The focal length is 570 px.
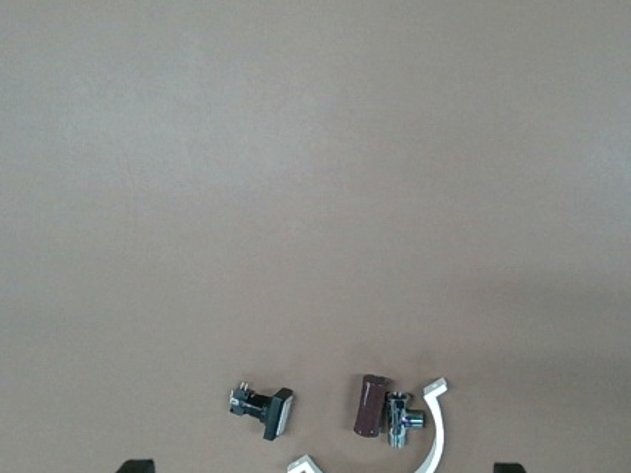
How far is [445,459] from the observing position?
0.61 meters

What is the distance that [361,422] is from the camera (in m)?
0.59

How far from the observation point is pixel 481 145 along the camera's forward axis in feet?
1.91

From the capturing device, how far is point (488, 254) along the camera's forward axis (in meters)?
0.59

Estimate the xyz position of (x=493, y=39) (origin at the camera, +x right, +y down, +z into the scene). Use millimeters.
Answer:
(179, -198, 574)

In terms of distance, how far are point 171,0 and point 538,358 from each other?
20.98 inches

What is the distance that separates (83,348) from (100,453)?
0.12 m

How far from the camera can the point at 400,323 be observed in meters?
0.60

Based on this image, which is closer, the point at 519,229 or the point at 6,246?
the point at 519,229

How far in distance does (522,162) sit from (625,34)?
16.0 centimetres

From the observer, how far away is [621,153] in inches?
22.40

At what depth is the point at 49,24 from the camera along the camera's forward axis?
620 millimetres

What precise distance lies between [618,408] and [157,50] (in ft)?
2.03

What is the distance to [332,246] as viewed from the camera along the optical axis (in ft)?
1.99

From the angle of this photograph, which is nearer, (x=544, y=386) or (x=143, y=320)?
(x=544, y=386)

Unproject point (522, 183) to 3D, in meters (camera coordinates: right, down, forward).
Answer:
(0.215, -0.055, 0.582)

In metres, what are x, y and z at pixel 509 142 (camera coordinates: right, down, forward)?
(0.199, -0.097, 0.580)

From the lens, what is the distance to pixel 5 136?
634 mm

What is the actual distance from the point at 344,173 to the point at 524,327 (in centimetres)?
25.3

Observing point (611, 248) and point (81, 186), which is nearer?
point (611, 248)

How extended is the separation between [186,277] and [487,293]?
323 mm
